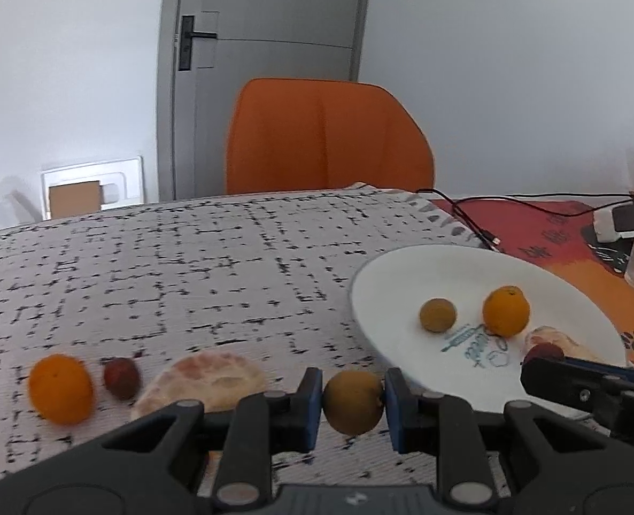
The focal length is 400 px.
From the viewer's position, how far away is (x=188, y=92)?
1.482 metres

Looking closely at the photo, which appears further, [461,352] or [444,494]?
[461,352]

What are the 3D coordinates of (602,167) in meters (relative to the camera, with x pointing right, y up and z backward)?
(0.624, 0.215, -0.706)

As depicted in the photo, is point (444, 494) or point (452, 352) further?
point (452, 352)

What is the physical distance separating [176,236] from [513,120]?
93.0cm

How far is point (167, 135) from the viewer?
1.529m

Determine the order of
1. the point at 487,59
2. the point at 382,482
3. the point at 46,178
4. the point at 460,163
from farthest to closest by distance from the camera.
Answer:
the point at 46,178 > the point at 460,163 > the point at 487,59 > the point at 382,482

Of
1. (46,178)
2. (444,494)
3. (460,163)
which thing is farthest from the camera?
(46,178)

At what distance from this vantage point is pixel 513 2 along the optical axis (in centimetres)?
83.8

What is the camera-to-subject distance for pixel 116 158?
58.65 inches

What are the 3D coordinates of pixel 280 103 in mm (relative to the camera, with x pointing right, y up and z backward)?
(-77, 308, -757)

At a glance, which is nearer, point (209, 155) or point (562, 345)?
point (562, 345)

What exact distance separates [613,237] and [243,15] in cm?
153.5

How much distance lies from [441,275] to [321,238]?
0.142m

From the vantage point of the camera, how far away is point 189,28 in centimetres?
135.6

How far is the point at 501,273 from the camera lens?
0.324m

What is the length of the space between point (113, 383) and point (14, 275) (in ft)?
0.744

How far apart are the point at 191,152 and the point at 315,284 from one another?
144.6 centimetres

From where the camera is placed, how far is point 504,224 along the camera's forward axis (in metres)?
0.541

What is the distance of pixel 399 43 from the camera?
1.377 metres

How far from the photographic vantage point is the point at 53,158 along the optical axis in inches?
54.11

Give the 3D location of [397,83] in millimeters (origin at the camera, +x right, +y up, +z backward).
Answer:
(299, 683, -1436)

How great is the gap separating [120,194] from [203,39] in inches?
28.42
